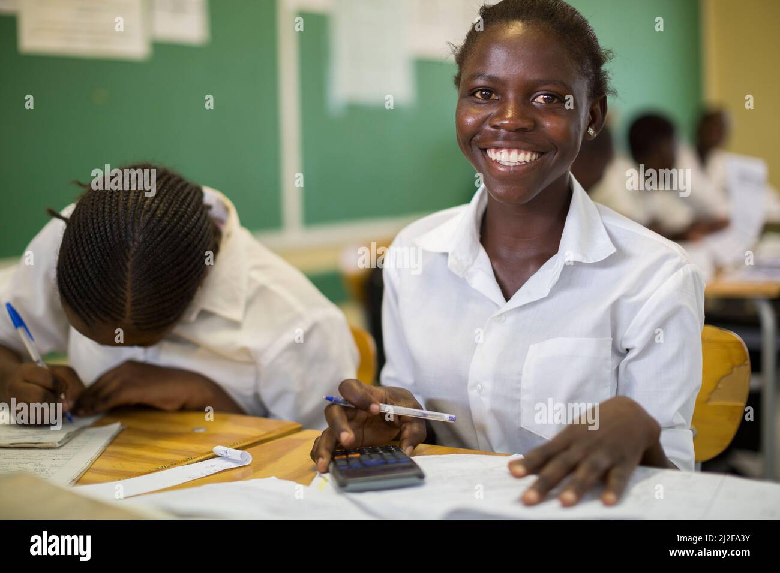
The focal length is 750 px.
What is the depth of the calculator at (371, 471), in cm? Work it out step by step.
Edge pixels: (329, 473), (418, 464)
Real size ≈ 11.0 cm
Size in pixels = √((418 - 329)² + (473 - 464)²) = 89 px
Depth = focal length · real size / size in pixels = 750 · 11.0 / 89 = 92.7 cm
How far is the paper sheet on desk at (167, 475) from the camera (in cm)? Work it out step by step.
Edge pixels: (93, 496), (247, 451)
Real size ≈ 21.6 cm
Size in pixels = √((247 - 93)² + (496 - 451)²) = 160 px
Depth = focal length · real size / size in pixels = 750 · 21.6 / 160 = 101.3 cm
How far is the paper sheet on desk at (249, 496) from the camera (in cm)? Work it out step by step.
Edge pixels: (124, 502), (348, 502)
Real size ≈ 26.3 cm
Size in pixels = 348 - 124 = 224 px
Depth = focal length · real size / size in pixels = 750 · 26.3 / 224 = 88.1 cm
